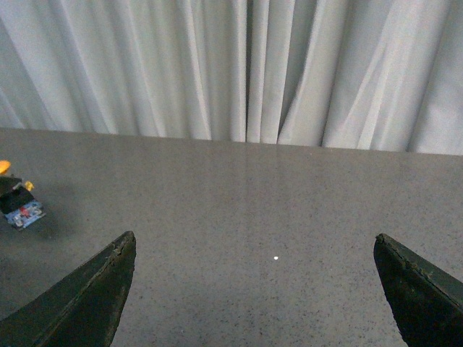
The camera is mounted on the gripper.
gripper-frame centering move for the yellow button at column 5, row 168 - Left 0.30 m, then down 0.11 m
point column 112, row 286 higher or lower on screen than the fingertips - Lower
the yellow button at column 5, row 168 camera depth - 0.37 m
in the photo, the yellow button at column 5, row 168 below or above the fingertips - Above
